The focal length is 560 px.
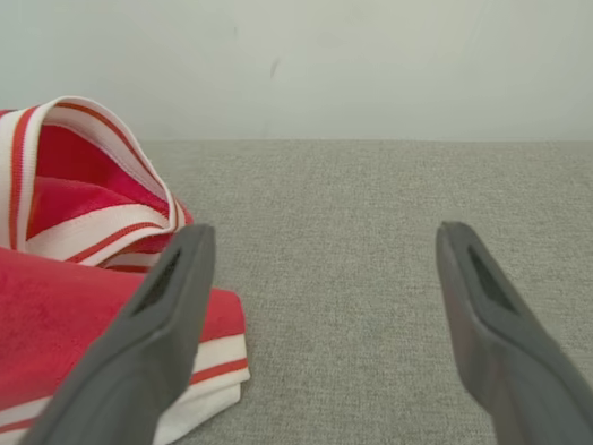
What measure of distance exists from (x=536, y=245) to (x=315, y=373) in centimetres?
13.0

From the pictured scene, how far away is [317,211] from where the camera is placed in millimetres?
303

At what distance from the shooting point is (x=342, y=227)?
0.955 ft

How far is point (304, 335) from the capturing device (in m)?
0.232

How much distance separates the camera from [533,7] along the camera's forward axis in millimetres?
441

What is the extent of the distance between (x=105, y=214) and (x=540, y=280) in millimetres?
189

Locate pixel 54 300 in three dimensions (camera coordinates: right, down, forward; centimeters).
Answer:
(-7.0, 2.3, 17.1)

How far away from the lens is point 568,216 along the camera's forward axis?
286 mm

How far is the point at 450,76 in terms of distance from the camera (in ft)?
1.600

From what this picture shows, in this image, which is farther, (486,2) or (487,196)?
(486,2)

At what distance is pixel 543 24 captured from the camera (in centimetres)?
44.8

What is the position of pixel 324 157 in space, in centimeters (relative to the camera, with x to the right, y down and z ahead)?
(1.9, -4.2, 36.4)

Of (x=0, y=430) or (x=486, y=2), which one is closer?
(x=0, y=430)

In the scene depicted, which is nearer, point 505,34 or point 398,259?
point 398,259

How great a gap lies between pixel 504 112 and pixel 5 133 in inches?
16.71

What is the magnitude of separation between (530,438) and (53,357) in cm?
14.3

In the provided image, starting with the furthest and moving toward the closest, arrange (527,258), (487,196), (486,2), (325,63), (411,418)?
(325,63)
(486,2)
(487,196)
(527,258)
(411,418)

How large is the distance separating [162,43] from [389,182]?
29.5 cm

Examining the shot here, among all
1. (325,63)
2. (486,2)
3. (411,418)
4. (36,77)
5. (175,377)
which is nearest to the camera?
(175,377)

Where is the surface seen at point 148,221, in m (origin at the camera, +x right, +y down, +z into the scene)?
(-0.058, -0.001, 0.226)

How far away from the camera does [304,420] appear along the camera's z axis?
0.202 metres

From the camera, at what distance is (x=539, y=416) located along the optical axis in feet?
0.231

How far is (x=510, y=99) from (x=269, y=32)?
22.8 centimetres
